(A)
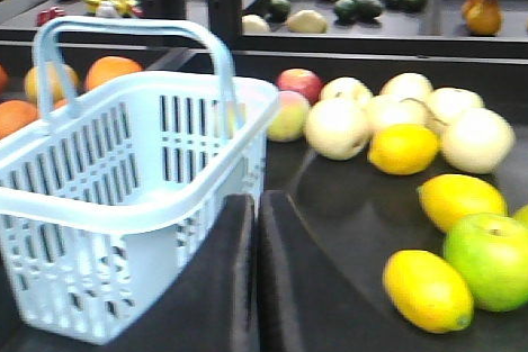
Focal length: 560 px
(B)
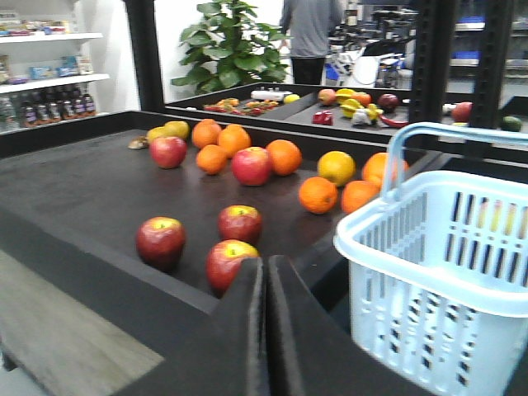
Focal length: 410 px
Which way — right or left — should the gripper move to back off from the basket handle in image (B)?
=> left
